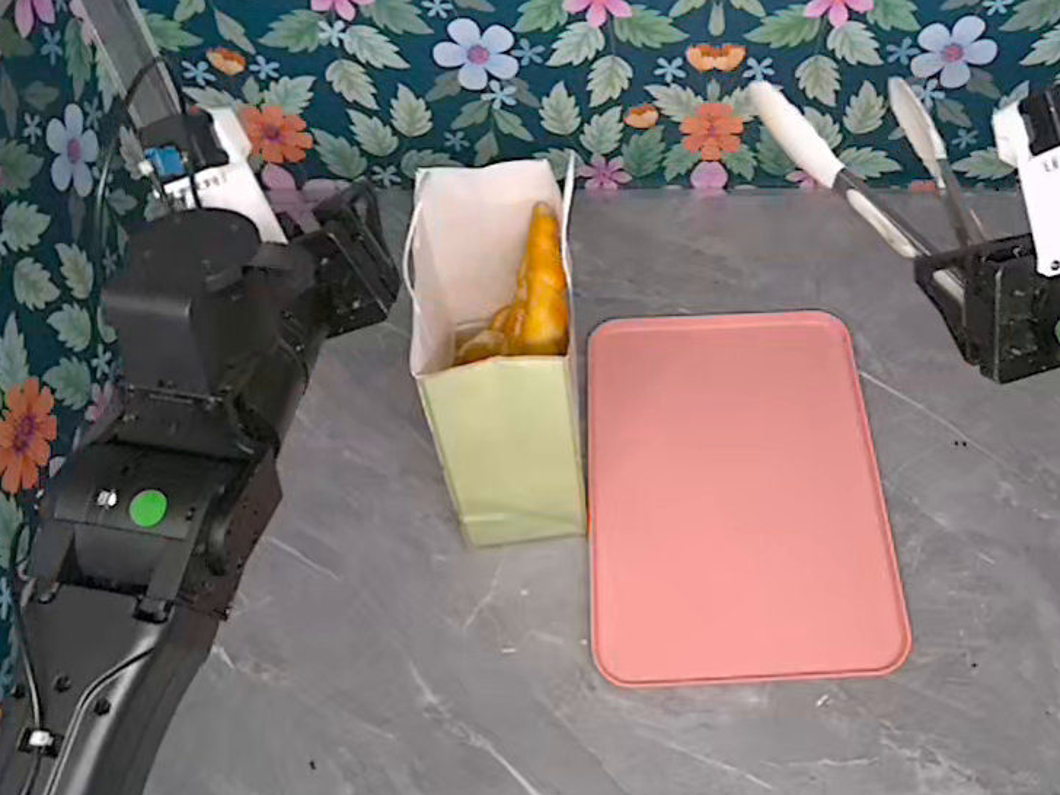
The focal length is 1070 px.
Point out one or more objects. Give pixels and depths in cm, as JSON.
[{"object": "pink silicone tray", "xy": [741, 519], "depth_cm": 97.2}]
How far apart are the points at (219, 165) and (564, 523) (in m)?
0.493
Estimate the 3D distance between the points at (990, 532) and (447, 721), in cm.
50.4
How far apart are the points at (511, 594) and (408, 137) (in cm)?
54.0
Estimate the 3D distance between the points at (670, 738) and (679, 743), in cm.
0.8
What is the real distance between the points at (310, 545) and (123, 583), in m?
0.552
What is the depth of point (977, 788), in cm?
83.5
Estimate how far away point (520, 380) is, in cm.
77.1
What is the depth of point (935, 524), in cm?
97.5
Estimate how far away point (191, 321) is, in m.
0.451
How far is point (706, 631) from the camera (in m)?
0.907
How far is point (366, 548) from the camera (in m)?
0.965
